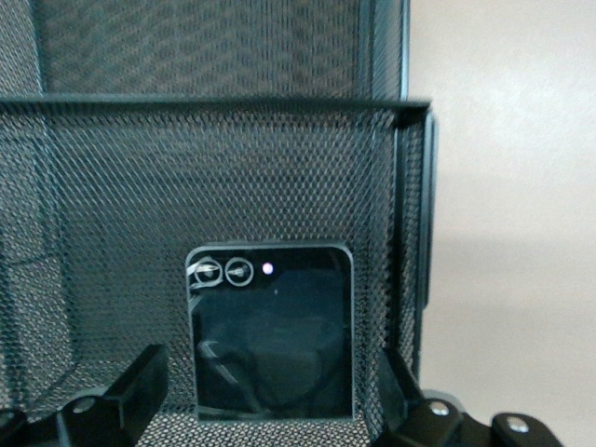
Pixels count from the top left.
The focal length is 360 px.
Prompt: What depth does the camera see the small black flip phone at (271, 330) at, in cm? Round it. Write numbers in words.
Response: Sixteen centimetres

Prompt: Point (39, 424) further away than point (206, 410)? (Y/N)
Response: N

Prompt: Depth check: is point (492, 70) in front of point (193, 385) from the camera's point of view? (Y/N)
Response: N

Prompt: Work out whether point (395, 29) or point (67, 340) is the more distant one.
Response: Point (67, 340)

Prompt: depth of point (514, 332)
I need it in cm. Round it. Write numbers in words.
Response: Thirty-one centimetres

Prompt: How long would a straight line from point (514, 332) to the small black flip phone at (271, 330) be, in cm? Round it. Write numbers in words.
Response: Twenty-six centimetres

